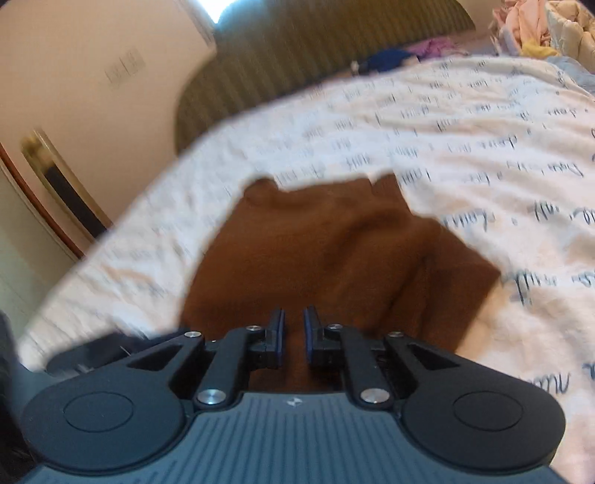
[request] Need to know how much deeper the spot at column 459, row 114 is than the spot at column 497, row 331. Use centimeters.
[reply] 18.2 cm
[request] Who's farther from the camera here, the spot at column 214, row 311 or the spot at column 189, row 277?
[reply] The spot at column 189, row 277
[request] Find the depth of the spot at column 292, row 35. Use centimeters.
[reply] 100.6 cm
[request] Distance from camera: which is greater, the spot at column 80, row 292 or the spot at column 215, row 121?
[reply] The spot at column 215, row 121
